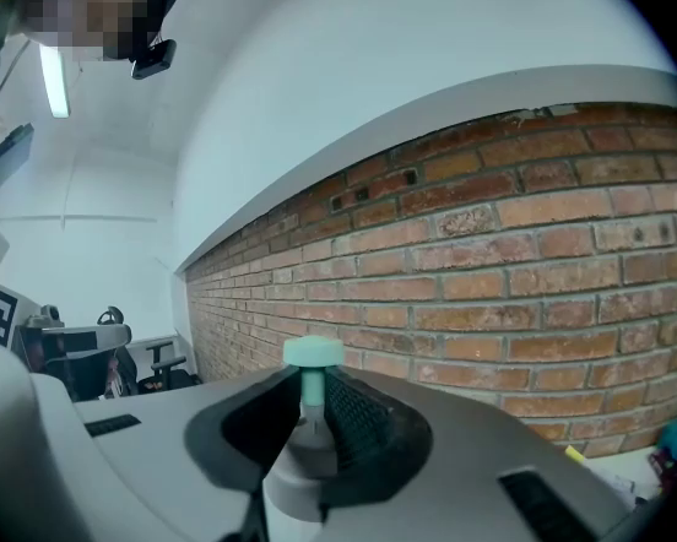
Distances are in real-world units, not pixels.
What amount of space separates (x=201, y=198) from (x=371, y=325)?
41.95 inches

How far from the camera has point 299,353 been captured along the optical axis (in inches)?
3.99

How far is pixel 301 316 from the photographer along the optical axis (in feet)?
1.83

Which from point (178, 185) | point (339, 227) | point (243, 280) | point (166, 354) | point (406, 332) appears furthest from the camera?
point (178, 185)

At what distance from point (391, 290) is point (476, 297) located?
0.16 m

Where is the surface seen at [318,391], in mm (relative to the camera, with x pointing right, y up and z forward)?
(-11, -75, 102)

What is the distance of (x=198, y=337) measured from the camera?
4.963ft

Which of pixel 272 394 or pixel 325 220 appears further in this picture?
pixel 325 220

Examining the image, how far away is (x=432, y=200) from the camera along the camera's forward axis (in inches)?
13.34

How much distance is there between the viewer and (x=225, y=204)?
59.8cm

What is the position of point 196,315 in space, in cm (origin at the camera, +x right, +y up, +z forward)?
(-137.6, -43.8, 147.1)

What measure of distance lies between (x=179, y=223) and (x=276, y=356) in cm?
161.9

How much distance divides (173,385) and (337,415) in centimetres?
163.4

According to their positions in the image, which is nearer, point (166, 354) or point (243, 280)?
point (243, 280)

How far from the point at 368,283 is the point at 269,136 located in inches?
18.58

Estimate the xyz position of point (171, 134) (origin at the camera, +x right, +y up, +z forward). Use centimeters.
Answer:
(-193.9, 169.5, 139.2)

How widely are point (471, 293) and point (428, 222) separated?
15.4 centimetres

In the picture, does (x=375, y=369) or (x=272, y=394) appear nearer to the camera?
(x=272, y=394)

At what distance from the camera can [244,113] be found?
529 millimetres

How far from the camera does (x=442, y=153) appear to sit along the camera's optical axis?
0.32 metres

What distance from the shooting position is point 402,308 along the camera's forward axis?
37.8 cm

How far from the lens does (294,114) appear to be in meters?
0.36

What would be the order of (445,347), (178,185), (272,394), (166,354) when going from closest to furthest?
(272,394), (445,347), (166,354), (178,185)
